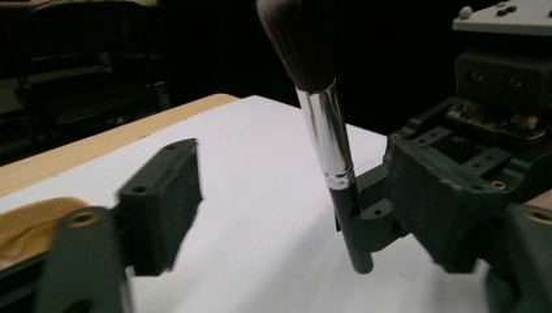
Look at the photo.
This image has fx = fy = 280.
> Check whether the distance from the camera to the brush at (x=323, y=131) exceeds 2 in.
yes
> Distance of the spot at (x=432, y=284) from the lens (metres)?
0.251
